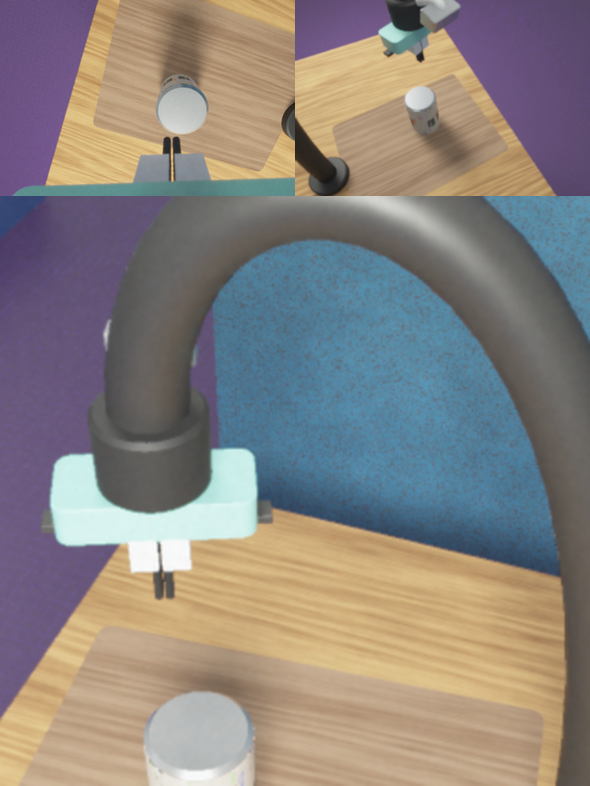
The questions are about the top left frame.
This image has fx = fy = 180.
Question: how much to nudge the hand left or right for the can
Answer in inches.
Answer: Right: 0.6 in.

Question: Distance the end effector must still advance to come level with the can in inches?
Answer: 4.6 in.

